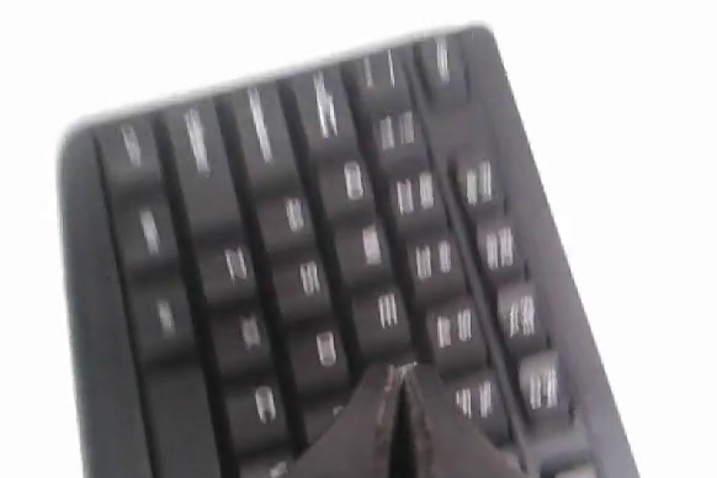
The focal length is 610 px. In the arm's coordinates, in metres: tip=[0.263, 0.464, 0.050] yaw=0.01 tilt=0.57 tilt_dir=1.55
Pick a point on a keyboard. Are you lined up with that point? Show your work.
Keyboard: at (313, 224)
Where the gripper would land: (391, 431)
Gap right in the picture ~ -0.023 m
Gap up in the picture ~ 0.057 m
Picture right, in the arm's axes = (cos(yaw), sin(yaw)) = (cos(0.01), sin(0.01)) = (1.000, 0.010)
Picture up, in the arm's axes = (-sin(yaw), cos(yaw)) = (-0.010, 1.000)
Move = gap right * picture right + gap up * picture up = -0.023 * (1.000, 0.010) + 0.057 * (-0.010, 1.000) = (-0.024, 0.057) m
Goal = tip + move = (0.263, 0.464) + (-0.024, 0.057) = (0.239, 0.521) m
Distance to move = sqrt((-0.024)**2 + 0.057**2) = 0.062 m
Lined up (within 0.02 m)? 0.062 >= 0.02, so no
